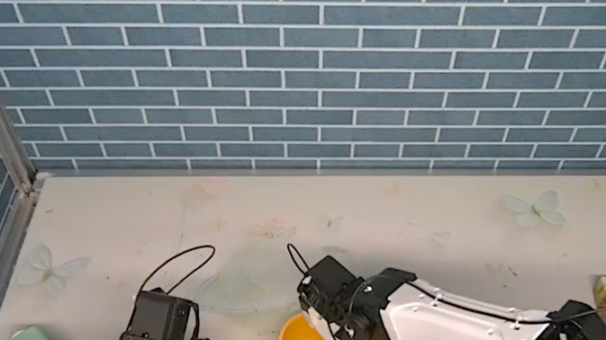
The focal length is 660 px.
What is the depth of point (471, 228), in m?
1.162
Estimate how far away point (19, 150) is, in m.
1.209
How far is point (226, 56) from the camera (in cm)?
107.5
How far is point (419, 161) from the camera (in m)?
1.263
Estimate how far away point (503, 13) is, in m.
1.022
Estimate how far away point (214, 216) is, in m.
1.166
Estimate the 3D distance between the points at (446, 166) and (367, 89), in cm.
24.2
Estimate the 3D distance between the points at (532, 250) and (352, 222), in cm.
31.3
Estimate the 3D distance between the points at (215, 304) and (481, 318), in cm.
53.7
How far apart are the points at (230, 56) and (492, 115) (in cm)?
46.7
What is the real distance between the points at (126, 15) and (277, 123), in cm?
31.2
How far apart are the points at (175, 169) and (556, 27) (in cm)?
71.7
